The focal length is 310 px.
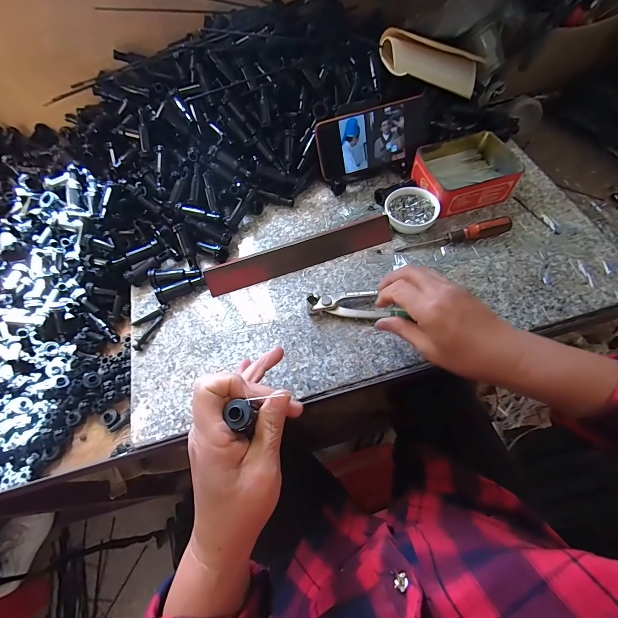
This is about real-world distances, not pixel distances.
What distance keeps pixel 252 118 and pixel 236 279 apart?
275mm

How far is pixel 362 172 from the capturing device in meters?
0.49

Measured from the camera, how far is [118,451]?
0.35 m

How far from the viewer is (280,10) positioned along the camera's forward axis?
19.07 inches

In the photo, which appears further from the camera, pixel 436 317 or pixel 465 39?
pixel 465 39

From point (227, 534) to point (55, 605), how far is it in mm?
1284

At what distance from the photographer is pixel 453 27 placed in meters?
0.54

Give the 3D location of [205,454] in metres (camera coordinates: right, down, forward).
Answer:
(-0.064, 0.090, 0.190)

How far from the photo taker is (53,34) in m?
0.49

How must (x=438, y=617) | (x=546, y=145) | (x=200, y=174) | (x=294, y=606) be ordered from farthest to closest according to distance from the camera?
1. (x=546, y=145)
2. (x=200, y=174)
3. (x=294, y=606)
4. (x=438, y=617)

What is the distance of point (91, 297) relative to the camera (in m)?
0.42

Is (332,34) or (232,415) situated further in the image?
(332,34)

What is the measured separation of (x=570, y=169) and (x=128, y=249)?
0.72 metres

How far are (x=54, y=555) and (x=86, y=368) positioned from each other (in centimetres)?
107.4

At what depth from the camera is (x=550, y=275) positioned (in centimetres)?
39.5

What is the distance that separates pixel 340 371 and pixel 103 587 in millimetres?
1199

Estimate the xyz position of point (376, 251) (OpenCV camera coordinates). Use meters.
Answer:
(0.094, -0.080, 0.430)

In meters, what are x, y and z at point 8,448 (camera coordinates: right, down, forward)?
(-0.333, 0.154, 0.339)

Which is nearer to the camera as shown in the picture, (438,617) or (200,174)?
(438,617)

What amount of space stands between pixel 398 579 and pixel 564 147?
69.6 cm

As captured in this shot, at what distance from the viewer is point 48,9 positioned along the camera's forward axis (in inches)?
18.64

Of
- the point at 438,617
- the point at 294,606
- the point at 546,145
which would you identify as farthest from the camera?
the point at 546,145

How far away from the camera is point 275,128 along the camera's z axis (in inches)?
19.32
